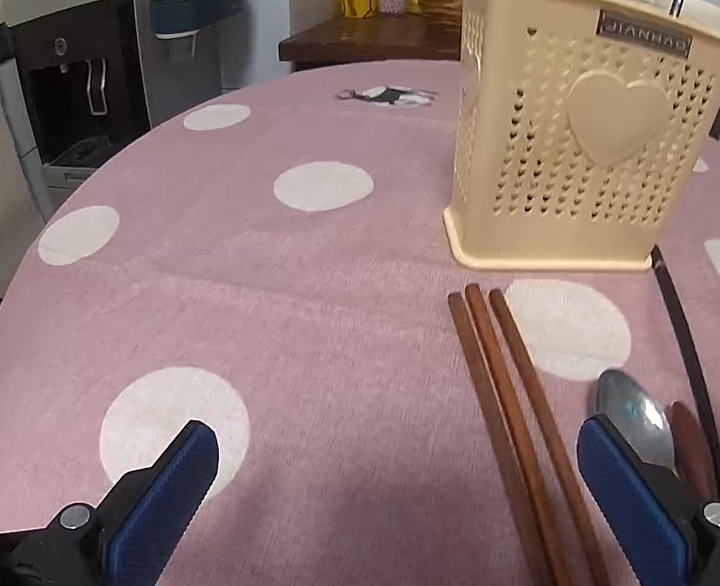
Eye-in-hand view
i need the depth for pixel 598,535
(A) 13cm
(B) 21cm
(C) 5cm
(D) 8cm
A
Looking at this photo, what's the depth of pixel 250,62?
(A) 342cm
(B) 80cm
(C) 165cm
B
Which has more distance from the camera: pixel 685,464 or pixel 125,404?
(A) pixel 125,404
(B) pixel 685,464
A
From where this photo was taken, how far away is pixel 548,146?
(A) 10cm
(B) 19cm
B
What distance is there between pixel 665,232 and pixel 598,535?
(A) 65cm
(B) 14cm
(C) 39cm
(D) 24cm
D
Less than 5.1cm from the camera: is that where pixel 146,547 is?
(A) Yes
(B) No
B
